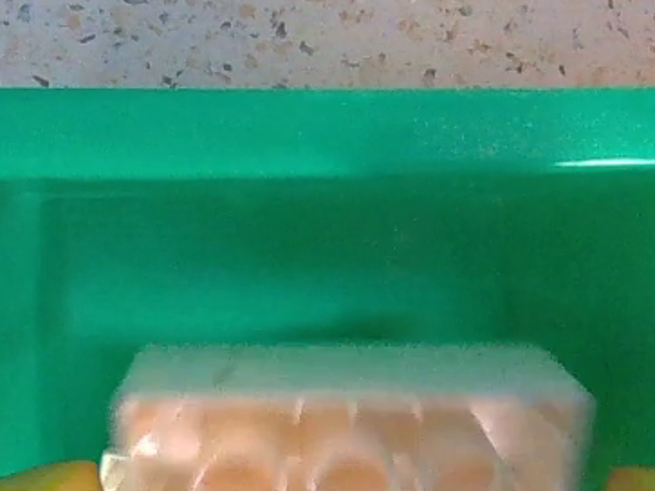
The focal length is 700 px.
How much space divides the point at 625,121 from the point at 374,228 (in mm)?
67

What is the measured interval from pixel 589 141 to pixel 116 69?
0.107m

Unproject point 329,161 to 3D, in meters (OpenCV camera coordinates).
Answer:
(0.000, -0.012, 0.101)

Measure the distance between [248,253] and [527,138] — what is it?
75mm

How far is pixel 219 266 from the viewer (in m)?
0.156

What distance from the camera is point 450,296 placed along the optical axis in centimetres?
15.8

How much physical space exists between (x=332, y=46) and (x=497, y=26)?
0.128ft

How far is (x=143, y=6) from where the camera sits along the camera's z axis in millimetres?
159

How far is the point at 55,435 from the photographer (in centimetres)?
15.4

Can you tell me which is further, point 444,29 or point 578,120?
point 444,29

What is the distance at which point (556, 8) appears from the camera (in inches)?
6.47

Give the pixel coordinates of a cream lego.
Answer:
(350, 473)

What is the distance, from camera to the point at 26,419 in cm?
14.8

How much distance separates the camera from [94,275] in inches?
6.06

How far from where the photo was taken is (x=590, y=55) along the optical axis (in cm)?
16.5

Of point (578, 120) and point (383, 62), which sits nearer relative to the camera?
point (578, 120)

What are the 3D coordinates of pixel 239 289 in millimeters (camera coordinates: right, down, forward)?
(-20, 10, 156)
